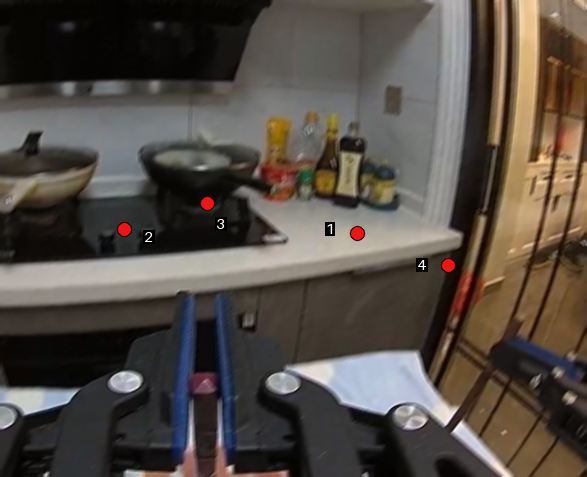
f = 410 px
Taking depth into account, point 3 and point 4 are 75.3 centimeters apart.
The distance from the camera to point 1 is 110.6 centimeters.
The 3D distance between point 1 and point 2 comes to 61.1 centimeters.
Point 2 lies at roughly 95.1 centimeters from the camera.
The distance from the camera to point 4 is 121.5 centimeters.
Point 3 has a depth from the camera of 107.1 centimeters.
